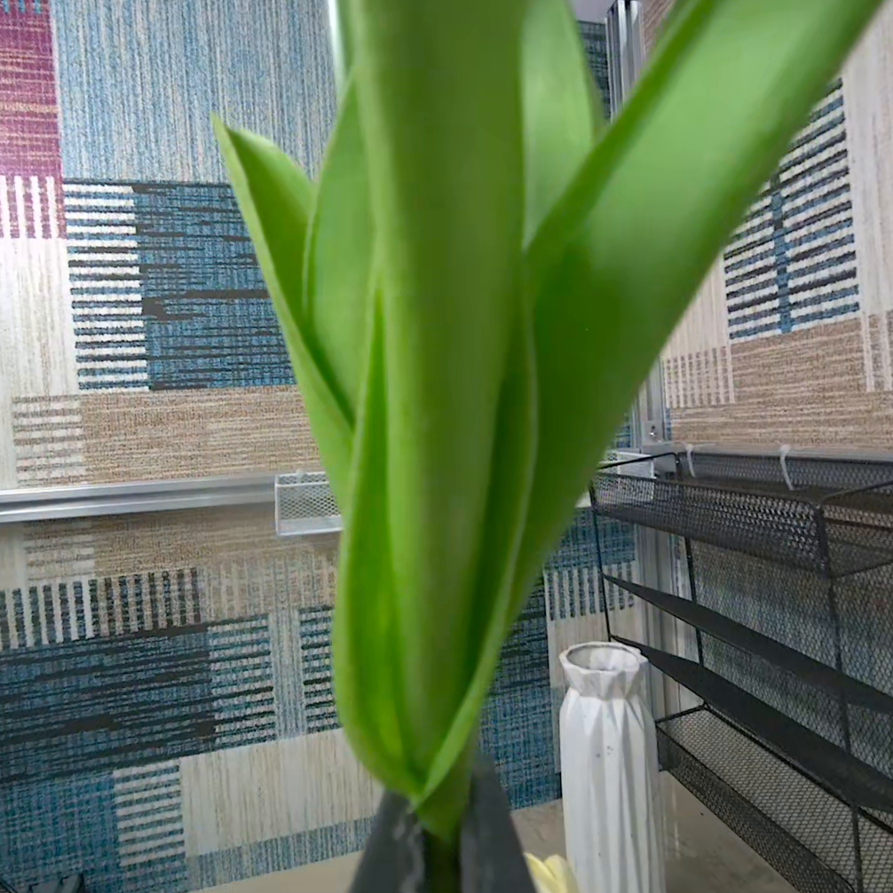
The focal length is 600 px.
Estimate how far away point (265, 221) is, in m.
0.085
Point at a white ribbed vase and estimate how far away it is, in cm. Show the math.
Pixel: (612, 808)
Edge pixels: (564, 815), (661, 810)
Size in the image = √((661 − 564)² + (815 − 810)²) = 97 px
True size ≈ 7.9 cm
Distance from the camera = focal length × true size / size in the image = 600 × 7.9 / 97 = 48.9 cm
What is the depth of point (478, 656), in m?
0.069
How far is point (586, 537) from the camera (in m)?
0.811
